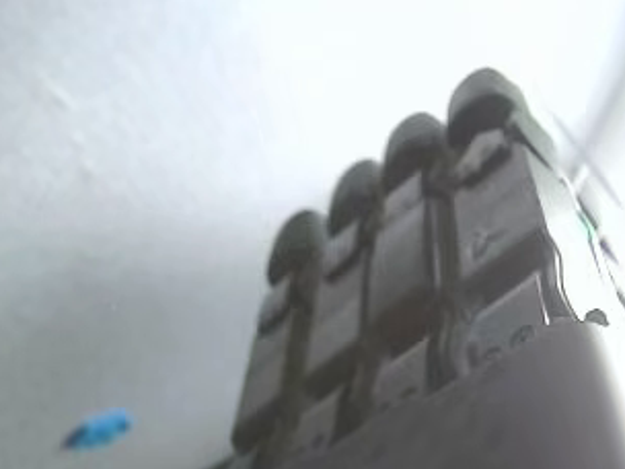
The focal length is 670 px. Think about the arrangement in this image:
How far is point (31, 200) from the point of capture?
28.0cm

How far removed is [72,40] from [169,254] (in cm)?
16.1

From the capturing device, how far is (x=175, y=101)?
282mm

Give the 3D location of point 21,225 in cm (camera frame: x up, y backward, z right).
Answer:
(0.4, -28.9, -12.3)

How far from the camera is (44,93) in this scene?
242 mm

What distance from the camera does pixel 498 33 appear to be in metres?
0.383

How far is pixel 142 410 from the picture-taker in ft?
1.861

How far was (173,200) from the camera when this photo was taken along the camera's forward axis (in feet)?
1.097

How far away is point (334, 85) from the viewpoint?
0.333 meters

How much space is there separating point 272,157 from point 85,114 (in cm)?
11.2

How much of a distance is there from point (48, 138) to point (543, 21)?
281 mm

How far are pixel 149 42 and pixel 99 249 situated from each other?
0.397 ft

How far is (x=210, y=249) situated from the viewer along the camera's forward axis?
0.395 m

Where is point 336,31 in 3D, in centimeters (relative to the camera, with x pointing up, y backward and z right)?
(8.5, -30.5, 1.0)

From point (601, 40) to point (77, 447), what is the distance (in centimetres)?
49.9

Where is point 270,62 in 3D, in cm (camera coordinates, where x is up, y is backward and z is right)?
(7.0, -29.7, -1.8)

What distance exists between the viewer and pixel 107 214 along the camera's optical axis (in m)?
0.316
